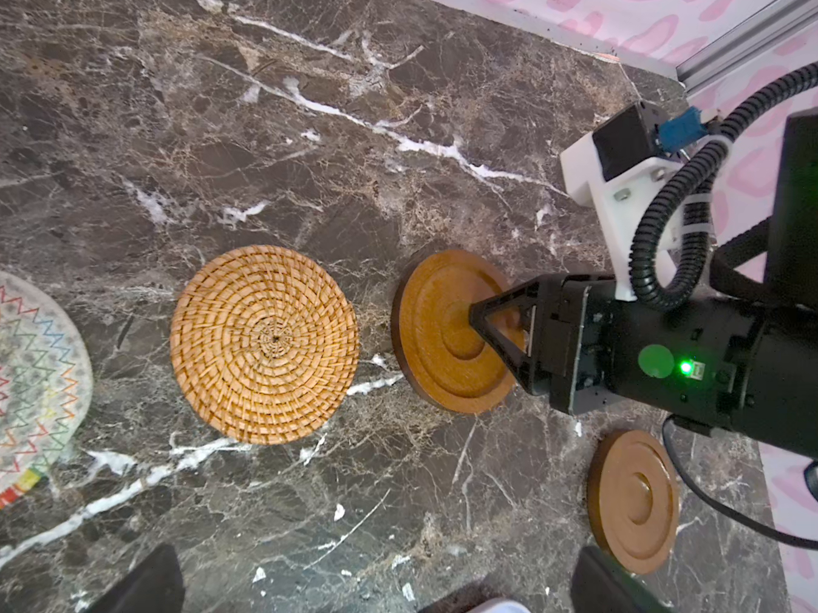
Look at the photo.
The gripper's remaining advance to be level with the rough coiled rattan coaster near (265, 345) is 0.146 m.
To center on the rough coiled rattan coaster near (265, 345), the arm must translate left.
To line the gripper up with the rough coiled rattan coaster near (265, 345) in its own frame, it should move 0.059 m left and 0.021 m down.
